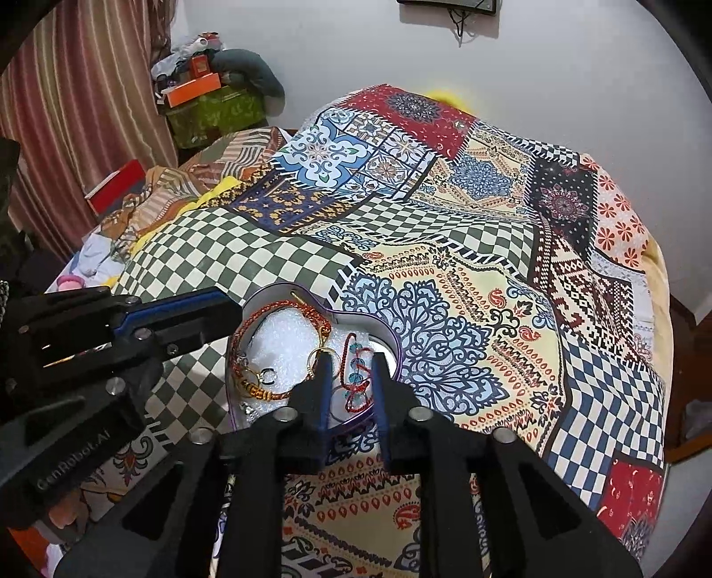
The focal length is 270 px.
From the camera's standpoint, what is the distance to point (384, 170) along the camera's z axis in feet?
1.25

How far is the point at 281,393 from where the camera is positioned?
5.64 inches

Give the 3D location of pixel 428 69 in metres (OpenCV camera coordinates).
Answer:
(0.358, -0.984, 0.862)

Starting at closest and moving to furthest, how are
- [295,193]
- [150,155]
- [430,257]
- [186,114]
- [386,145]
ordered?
[430,257] → [295,193] → [386,145] → [186,114] → [150,155]

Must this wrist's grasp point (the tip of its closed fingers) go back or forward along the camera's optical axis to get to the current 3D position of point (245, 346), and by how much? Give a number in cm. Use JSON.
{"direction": "forward", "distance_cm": 3.1}

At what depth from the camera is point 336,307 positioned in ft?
0.62

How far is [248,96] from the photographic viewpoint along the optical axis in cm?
118.1

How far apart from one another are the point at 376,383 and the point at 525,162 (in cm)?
55.0

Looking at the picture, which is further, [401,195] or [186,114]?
[186,114]

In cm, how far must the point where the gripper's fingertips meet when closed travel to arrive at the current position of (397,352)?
2.8

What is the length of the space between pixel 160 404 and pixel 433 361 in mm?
199

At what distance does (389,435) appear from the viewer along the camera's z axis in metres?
0.07

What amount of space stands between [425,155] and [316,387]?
1.413 feet

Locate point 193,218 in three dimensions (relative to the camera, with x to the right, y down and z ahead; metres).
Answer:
(-0.163, -0.080, 0.252)

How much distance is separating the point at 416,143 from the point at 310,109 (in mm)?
1220

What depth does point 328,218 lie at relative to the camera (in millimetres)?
285

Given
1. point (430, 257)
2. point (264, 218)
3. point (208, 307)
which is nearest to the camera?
point (208, 307)

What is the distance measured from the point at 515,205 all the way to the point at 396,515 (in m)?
0.40

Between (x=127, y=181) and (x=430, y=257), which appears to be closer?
(x=430, y=257)

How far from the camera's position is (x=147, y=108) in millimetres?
1011

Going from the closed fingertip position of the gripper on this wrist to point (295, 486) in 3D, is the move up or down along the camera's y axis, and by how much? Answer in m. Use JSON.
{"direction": "down", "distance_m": 0.064}

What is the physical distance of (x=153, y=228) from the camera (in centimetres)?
58.1

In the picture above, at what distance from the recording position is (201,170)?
2.628 ft

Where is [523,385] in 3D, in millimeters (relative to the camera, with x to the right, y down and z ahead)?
(105, 54, 132)

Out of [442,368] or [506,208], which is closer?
[442,368]

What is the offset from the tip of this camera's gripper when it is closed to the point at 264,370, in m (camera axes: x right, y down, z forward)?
(-0.049, 0.008, 0.022)

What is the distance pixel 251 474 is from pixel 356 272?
162 millimetres
